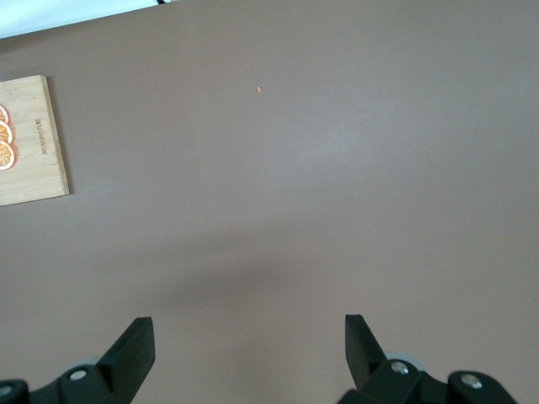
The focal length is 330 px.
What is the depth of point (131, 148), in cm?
64.7
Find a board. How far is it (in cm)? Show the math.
Position in the image: (32, 170)
Endpoints: (15, 80), (35, 199)
Span in pixels = √((35 − 15)² + (199 − 80)²) = 121 px
True span ≈ 23.6 cm
Depth = focal length × true span ÷ span in pixels = 330 × 23.6 ÷ 121 = 64.4 cm
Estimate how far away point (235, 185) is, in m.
0.641
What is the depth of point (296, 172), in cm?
63.2
